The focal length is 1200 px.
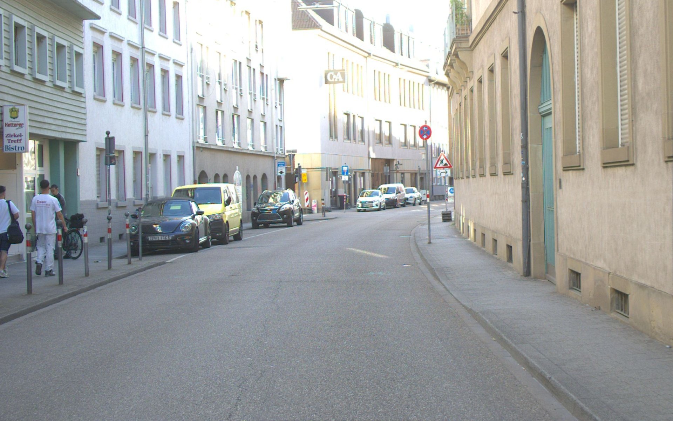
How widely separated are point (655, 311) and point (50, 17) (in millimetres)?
20860

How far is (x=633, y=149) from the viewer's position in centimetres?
1237

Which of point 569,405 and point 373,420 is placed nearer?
point 373,420

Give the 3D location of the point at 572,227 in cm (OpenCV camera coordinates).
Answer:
(325, 29, 1639)

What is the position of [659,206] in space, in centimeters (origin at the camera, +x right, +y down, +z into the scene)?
(300, 1, 1109)

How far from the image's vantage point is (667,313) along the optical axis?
10778 millimetres

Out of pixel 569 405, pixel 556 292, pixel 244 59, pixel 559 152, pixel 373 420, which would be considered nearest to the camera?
pixel 373 420

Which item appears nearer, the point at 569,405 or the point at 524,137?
the point at 569,405

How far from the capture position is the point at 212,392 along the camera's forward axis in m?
9.23

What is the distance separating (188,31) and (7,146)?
22.4 metres

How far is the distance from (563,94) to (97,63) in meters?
20.5

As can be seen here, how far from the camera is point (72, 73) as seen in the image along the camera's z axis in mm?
31053

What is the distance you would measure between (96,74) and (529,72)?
17.5 m

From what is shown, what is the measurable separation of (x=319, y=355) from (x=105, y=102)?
1000 inches

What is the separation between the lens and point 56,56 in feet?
95.6

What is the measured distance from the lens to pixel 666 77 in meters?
10.6

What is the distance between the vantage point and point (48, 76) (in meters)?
28.4

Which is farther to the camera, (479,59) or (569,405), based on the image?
(479,59)

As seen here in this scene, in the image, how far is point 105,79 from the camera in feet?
116

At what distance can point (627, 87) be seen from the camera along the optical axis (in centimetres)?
1308

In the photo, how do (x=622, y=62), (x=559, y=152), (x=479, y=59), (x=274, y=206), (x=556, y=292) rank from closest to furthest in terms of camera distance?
(x=622, y=62)
(x=556, y=292)
(x=559, y=152)
(x=479, y=59)
(x=274, y=206)

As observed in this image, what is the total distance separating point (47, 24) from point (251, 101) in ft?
99.9

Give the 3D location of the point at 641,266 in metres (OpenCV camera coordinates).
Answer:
(3.04, 0.60, 11.90)
